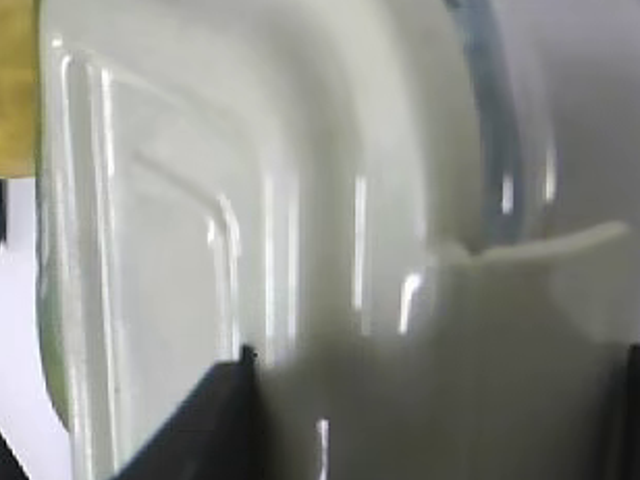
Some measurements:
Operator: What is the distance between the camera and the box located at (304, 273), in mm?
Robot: 104 millimetres
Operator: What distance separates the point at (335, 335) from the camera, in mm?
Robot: 103 millimetres
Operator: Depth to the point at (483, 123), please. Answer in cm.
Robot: 9.6 centimetres
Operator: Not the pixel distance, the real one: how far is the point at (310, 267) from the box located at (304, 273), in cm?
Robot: 0.1 centimetres
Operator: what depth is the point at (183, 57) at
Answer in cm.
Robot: 11.8 centimetres
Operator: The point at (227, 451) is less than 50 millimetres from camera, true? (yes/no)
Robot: no
